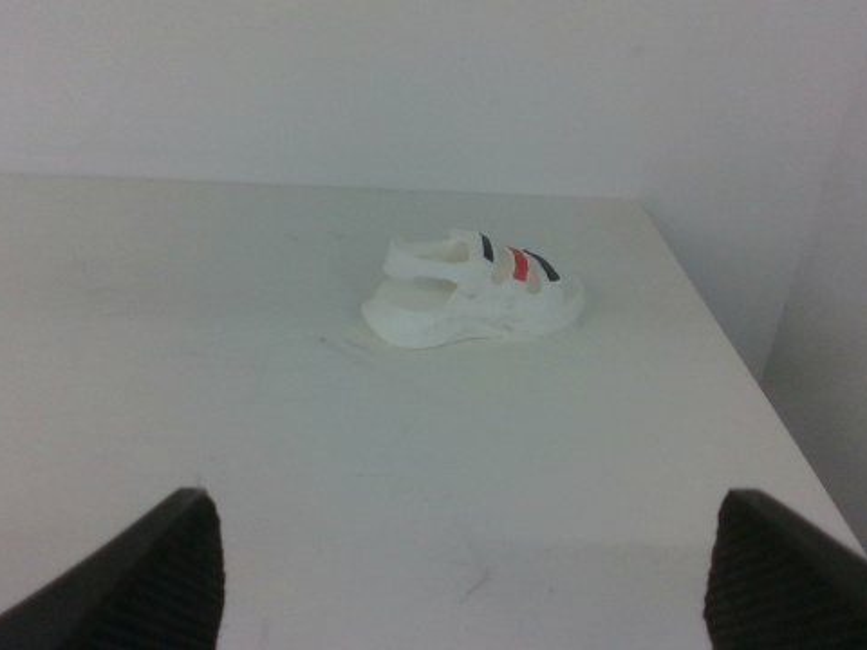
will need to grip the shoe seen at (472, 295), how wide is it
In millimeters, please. It measures about 61 millimeters.
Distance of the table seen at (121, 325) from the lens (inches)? Somewhere near 17.9 inches.
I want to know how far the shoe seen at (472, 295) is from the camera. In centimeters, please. I'd say 45.1 centimeters.
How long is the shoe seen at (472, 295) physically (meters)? Best guess, 0.106 meters.
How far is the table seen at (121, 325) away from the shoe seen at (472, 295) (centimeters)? Roughly 19.5 centimeters in a straight line.
